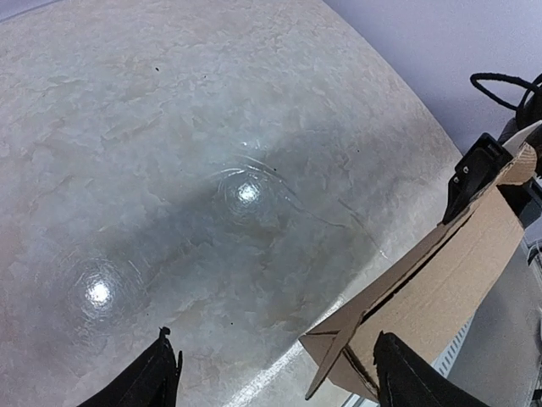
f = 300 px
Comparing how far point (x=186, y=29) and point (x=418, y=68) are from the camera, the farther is point (x=418, y=68).
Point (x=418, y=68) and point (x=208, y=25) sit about 52.7 cm from each other.
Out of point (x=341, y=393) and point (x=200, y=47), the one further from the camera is point (x=200, y=47).
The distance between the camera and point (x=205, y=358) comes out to 24.0 cm.
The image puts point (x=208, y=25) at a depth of 42.5 cm.
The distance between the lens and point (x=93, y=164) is 26.7 cm.
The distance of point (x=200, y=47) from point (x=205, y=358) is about 40.5 cm.
